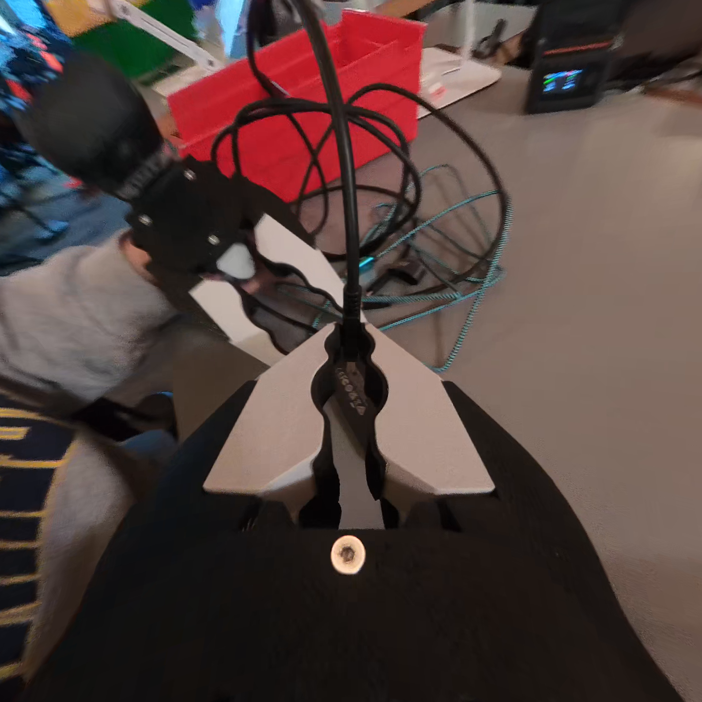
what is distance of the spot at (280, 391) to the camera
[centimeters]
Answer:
9.2
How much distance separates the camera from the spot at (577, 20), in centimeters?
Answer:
31.4
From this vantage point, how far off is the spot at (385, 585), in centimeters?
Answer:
4.6
